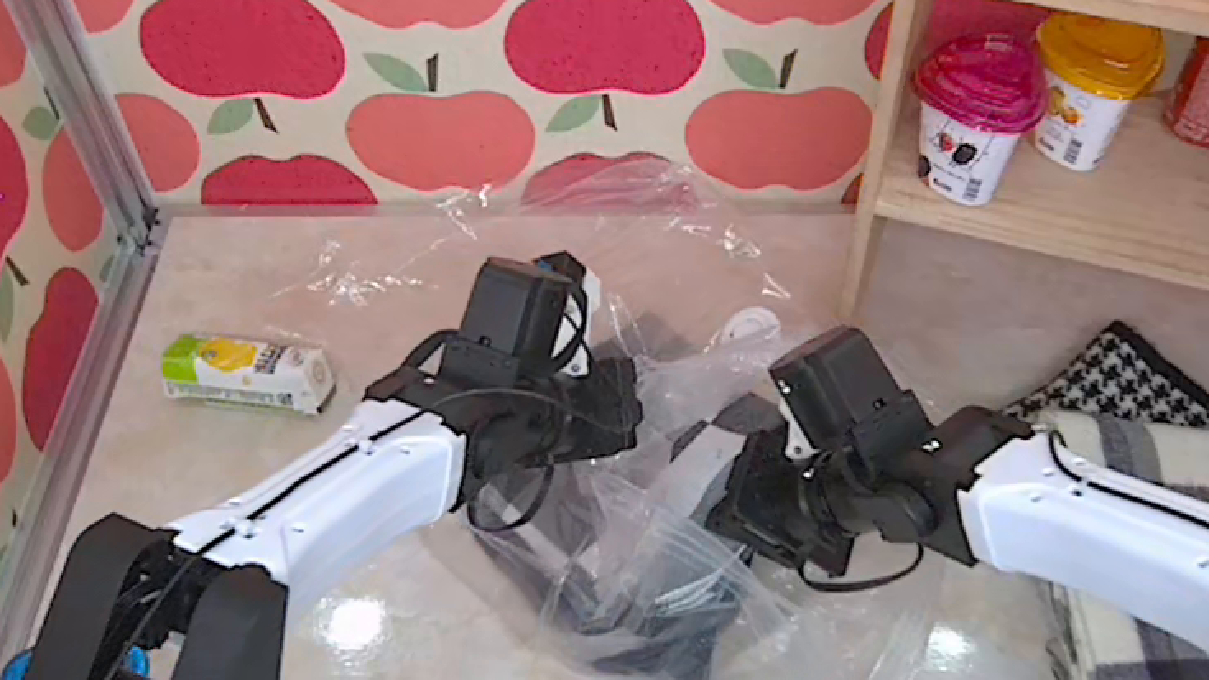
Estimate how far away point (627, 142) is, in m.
1.216
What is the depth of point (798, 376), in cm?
73.0
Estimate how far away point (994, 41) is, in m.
0.872
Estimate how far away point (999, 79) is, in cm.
88.5
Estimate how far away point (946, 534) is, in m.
0.657
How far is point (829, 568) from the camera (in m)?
0.821
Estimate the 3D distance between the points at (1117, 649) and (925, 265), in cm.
45.6
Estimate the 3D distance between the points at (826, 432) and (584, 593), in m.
0.226
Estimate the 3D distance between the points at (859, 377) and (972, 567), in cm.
12.8
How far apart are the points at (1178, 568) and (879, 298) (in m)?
0.655
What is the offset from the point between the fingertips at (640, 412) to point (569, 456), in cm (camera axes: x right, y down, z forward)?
-4.9, 2.5, -8.7
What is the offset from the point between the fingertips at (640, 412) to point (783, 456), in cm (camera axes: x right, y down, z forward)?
9.8, 2.3, -10.6
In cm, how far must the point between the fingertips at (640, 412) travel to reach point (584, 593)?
15.2
